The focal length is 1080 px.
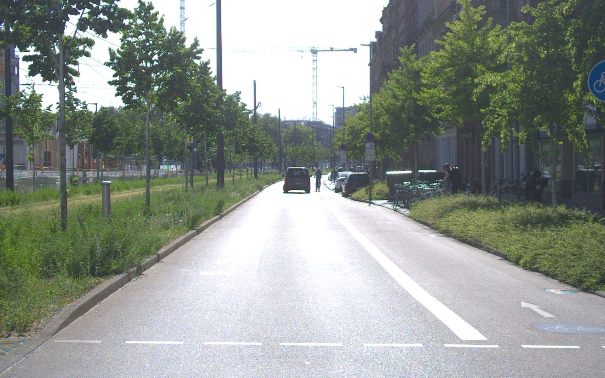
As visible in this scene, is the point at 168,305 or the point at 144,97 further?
the point at 144,97

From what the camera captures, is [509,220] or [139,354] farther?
[509,220]

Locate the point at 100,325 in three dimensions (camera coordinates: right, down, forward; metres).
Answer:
(-1.96, 1.37, 10.62)

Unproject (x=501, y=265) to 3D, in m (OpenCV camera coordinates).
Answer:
(3.47, 1.39, 18.69)

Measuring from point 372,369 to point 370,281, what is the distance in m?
7.01

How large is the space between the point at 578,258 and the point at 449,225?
12.6m

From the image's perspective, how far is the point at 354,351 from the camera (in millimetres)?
9318

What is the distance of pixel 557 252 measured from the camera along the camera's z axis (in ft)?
57.7

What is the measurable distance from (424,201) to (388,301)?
2650 centimetres

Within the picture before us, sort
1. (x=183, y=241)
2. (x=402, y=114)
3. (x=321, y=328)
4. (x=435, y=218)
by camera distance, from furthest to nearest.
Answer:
1. (x=402, y=114)
2. (x=435, y=218)
3. (x=183, y=241)
4. (x=321, y=328)

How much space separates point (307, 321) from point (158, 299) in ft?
7.79

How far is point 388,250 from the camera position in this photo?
72.0 ft

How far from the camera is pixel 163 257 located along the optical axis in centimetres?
1749

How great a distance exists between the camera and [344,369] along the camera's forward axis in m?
8.43

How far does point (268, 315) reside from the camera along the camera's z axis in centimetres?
1154

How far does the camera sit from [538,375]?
8.31 meters

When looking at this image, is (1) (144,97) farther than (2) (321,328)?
Yes

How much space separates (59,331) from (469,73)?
2634 cm

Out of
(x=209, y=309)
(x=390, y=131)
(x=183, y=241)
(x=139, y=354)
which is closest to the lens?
(x=139, y=354)

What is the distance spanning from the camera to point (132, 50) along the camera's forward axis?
26.7 metres

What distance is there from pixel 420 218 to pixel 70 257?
71.5 ft

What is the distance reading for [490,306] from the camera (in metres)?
12.7

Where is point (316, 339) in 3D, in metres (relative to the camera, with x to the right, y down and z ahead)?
(0.15, 1.42, 9.99)
